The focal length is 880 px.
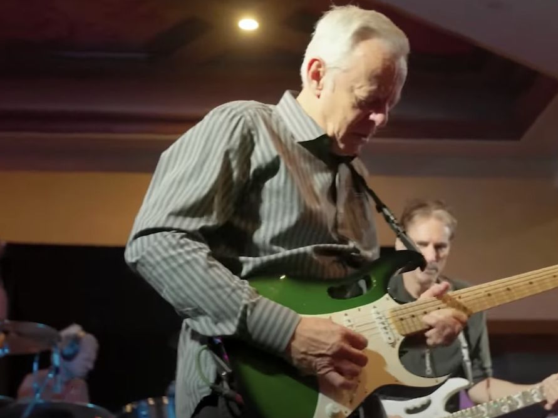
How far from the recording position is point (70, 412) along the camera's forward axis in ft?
13.5

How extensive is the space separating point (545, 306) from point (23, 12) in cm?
354

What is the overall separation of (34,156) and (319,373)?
4525mm

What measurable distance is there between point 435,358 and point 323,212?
156 centimetres

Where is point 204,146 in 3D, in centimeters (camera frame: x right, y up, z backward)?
(-12, 10, -140)

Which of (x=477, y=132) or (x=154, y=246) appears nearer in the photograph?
(x=154, y=246)

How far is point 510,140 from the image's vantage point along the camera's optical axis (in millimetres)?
5404

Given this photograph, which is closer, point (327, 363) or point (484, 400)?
point (327, 363)

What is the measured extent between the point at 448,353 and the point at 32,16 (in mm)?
2857

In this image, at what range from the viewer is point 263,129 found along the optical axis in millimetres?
1465

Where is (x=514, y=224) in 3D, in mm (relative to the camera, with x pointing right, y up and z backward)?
(1522, -99, -5680)

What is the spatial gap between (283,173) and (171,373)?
402 cm

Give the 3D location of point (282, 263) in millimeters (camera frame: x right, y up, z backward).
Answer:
(5, -87, -1398)

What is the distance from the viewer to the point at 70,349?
15.8 ft

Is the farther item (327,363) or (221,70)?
(221,70)

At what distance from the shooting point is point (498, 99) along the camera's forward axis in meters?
5.21

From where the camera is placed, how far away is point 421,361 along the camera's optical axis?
161 cm

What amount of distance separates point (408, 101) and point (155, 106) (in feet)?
4.85

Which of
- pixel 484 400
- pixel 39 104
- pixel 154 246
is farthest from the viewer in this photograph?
pixel 39 104

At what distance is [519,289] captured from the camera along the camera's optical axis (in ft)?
5.57

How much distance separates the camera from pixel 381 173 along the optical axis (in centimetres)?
568

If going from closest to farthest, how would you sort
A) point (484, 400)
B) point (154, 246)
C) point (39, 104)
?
point (154, 246), point (484, 400), point (39, 104)

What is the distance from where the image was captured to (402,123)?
524 centimetres
